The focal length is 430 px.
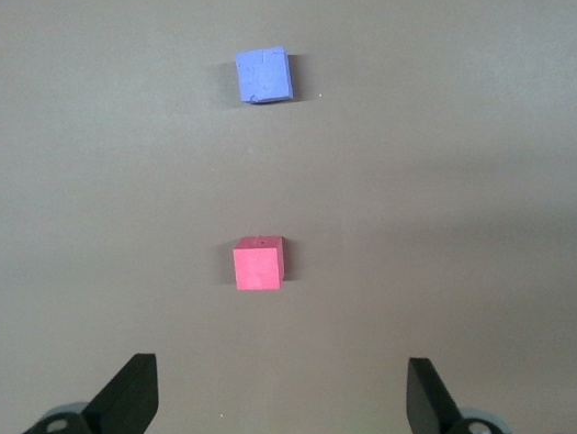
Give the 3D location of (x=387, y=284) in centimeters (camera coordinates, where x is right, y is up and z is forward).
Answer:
(14.9, -10.0, 62.9)

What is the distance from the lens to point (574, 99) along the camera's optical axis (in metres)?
0.550

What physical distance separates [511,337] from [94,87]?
713 millimetres

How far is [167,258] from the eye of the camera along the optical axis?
0.652 m

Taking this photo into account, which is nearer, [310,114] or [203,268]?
[310,114]

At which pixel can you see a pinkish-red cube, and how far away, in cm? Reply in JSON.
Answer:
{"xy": [259, 263], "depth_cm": 57.9}

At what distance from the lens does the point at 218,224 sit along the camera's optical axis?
0.633m

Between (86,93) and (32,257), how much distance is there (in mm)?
268

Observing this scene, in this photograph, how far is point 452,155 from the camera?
581 millimetres

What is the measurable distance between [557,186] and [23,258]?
80.1 cm

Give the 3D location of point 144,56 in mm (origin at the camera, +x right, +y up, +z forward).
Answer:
(-197, 220, 593)

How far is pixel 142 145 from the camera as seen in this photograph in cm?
61.9

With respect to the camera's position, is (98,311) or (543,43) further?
(98,311)

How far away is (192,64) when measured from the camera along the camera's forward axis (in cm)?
58.9

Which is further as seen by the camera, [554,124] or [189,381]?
[189,381]

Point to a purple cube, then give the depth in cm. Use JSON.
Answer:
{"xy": [262, 75], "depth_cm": 52.7}

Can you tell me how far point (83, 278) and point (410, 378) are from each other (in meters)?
0.638

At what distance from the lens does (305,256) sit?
631mm

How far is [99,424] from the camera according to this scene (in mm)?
117
